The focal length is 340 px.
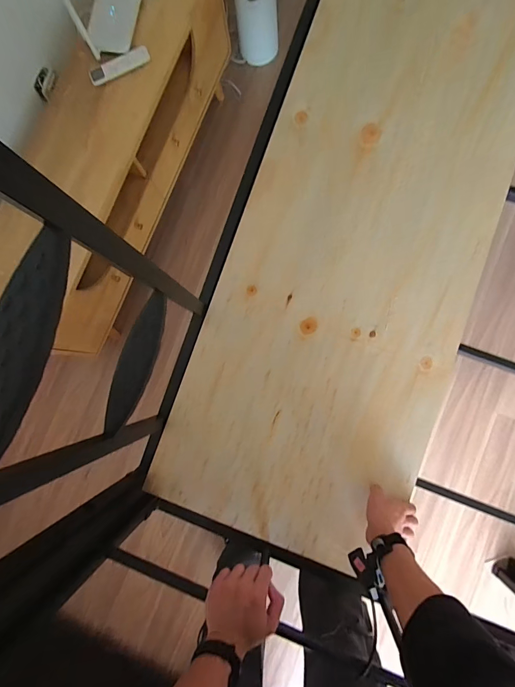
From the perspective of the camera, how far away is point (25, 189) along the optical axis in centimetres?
25.4

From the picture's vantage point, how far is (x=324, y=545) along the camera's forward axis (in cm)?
72.7

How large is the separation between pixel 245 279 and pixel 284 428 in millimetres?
354

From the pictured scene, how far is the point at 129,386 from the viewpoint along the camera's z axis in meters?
0.546

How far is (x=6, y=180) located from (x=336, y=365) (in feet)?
2.174

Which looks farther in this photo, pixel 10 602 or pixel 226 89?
pixel 226 89

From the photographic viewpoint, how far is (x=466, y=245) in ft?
2.550

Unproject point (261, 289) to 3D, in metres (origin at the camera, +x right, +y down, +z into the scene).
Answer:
(0.010, -0.127, 0.789)

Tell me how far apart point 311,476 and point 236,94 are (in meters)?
1.390

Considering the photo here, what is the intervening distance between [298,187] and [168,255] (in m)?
0.675

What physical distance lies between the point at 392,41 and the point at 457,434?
3.860ft

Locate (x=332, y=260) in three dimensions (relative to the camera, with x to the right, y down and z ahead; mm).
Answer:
(174, -192, 784)

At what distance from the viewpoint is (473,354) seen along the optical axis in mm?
764

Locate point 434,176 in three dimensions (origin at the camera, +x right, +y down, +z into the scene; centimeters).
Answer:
(41.6, -39.3, 79.4)

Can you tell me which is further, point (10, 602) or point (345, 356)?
point (345, 356)

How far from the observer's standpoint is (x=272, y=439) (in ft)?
2.515

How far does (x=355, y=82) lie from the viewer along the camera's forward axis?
81.7 cm

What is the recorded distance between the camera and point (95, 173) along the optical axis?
0.910 metres

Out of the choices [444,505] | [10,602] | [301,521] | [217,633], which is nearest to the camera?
[10,602]

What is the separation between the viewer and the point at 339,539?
72.6 cm

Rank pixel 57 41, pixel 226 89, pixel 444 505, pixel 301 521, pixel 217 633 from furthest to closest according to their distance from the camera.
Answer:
pixel 226 89 → pixel 444 505 → pixel 57 41 → pixel 301 521 → pixel 217 633

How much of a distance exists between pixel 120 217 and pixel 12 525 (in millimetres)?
1180

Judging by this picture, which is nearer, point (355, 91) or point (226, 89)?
point (355, 91)
